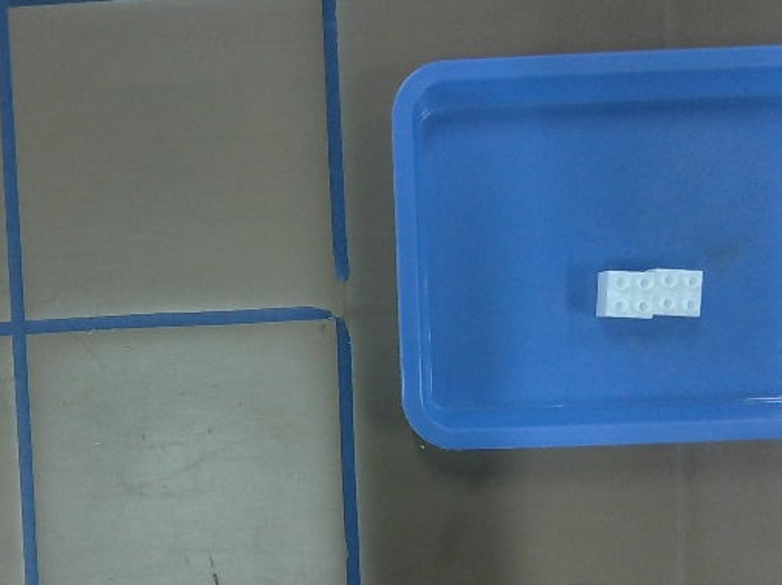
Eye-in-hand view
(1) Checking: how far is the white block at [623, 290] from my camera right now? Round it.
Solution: 50 centimetres
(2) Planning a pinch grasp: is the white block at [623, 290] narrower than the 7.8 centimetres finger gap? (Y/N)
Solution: Y
